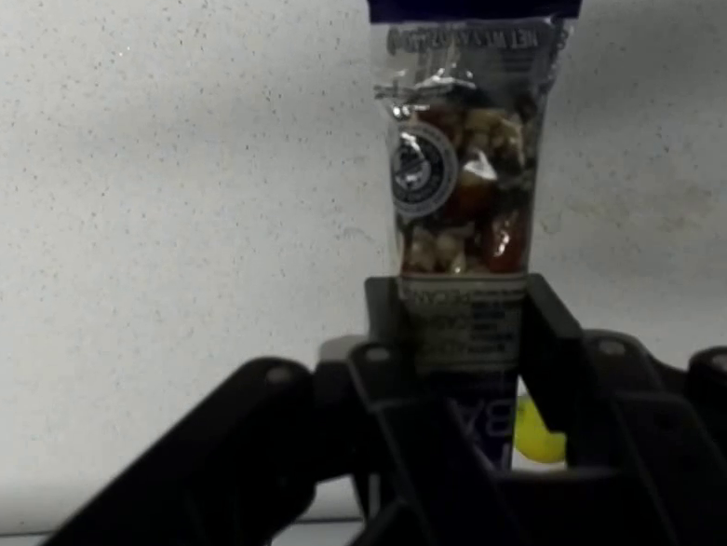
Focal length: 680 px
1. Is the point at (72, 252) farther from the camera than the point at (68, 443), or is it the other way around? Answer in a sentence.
Checking the point at (72, 252) against the point at (68, 443), the farther from the camera turns out to be the point at (68, 443).
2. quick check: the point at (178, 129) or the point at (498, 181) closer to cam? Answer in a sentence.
Weighing the point at (178, 129) against the point at (498, 181) for camera distance, the nearer is the point at (498, 181).
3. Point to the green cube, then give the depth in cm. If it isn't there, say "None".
None
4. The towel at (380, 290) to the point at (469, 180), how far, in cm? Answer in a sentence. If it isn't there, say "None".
None
